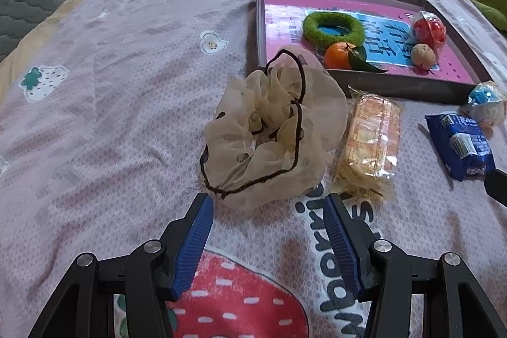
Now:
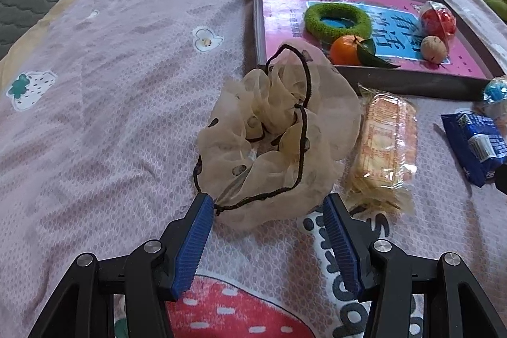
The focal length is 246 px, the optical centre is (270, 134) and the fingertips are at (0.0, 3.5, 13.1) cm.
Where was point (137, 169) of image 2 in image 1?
[147, 156]
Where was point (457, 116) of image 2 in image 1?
[440, 117]
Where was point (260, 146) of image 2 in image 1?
[259, 138]
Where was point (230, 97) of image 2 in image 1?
[235, 93]
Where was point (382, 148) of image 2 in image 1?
[366, 141]
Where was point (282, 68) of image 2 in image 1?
[280, 70]
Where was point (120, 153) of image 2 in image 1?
[132, 142]
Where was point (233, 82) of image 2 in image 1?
[237, 81]
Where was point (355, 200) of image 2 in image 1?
[341, 186]
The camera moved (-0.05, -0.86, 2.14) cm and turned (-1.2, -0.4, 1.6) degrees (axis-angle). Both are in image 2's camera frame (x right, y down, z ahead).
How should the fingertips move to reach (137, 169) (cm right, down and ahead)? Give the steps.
Match in image 1: (147, 156)
Lens distortion: too large to triangulate
Depth by eye ≈ 15.1 cm
Right of the camera ≈ -9.2 cm
Down from the camera ≈ 2.4 cm
From the fingertips = (right, down, depth) - fingertips = (-9.2, 2.4, 15.1) - (0.0, 3.5, 13.1) = (-9.2, -1.1, 2.0) cm
Is that point where the fingertips would close? no
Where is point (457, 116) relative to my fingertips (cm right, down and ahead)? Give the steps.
Match in image 1: (440, 117)
Lens distortion: too large to triangulate
Depth by eye ≈ 15.6 cm
Right of the camera ≈ 15.1 cm
Down from the camera ≈ -1.5 cm
From the fingertips = (right, down, depth) - fingertips = (15.1, -1.5, 15.6) - (0.0, 3.5, 13.1) = (15.1, -5.0, 2.5) cm
Is that point where the fingertips would close? no
